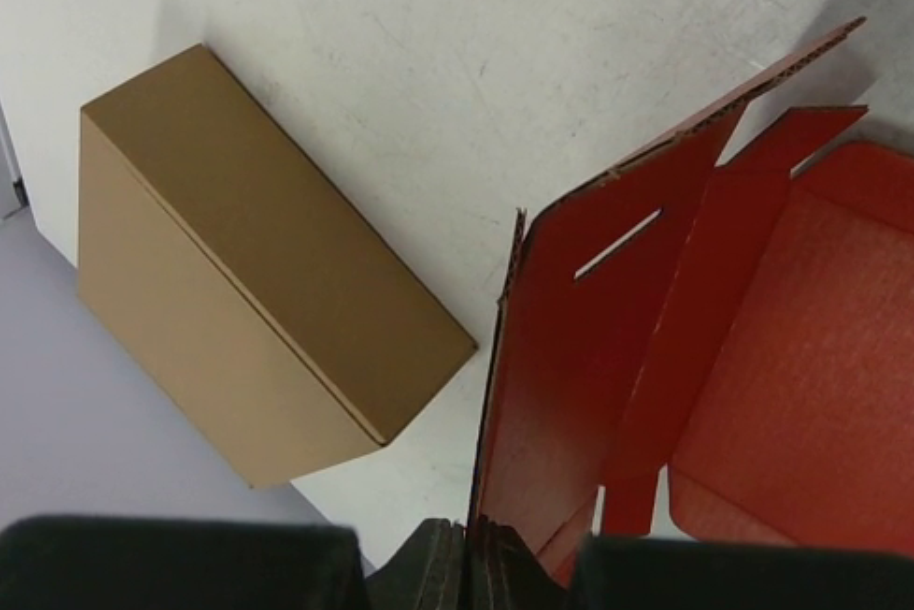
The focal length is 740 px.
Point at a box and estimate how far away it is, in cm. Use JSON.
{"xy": [232, 270], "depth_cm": 28.6}
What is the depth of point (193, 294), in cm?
32.4
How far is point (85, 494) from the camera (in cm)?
66.8
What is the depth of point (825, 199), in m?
0.169
